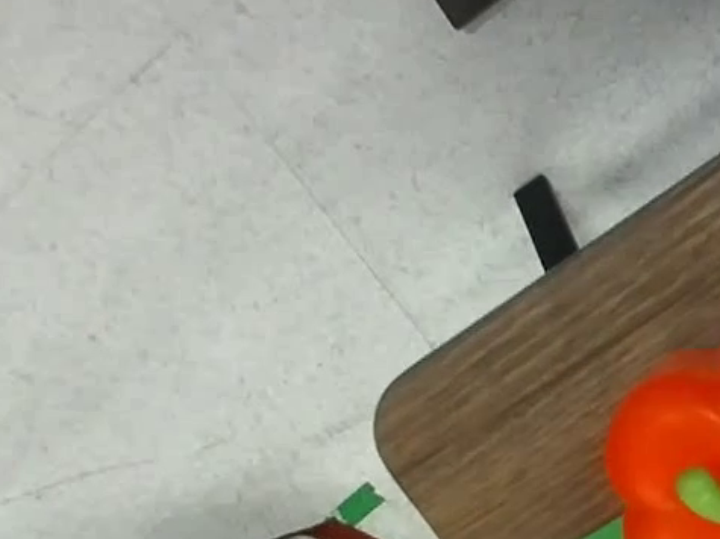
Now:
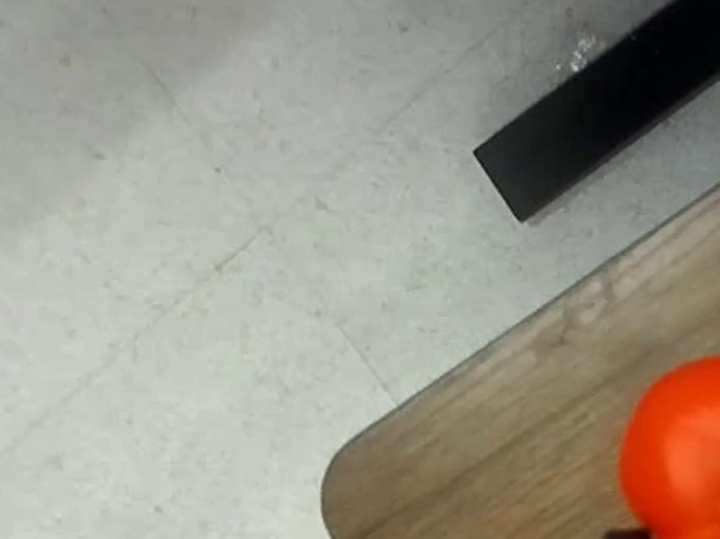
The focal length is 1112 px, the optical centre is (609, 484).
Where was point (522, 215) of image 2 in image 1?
[458, 22]
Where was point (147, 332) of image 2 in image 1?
[62, 150]
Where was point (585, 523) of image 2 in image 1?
hidden
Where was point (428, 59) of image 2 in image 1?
out of view
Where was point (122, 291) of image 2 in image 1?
[28, 105]
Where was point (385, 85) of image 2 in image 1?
out of view
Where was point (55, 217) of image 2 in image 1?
out of view
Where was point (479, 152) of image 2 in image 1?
out of view
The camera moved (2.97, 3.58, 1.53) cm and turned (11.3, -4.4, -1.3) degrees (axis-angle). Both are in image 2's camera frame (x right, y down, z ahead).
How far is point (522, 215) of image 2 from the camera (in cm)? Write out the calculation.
Same point in image 1: (458, 22)
Lens distortion: small
Corrected for the turn = (458, 22) rotated by (-11.3, 4.4, 1.3) degrees = (558, 263)
Shift in y = 263 - 215 = 48 px
Pixels from centre = 263 - 484 = -221 px
Depth = (focal length * move down - pixels from centre * move ahead) / shift = (1112 * 3.58 - (-221) * 1.53) / 48 = (3980.96 - (-338.13)) / 48 = 4319.09 / 48 = 90.0 cm
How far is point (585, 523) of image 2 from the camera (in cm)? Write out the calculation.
Same point in image 1: hidden, so can't triangulate
Depth by eye ~ 24.8 cm
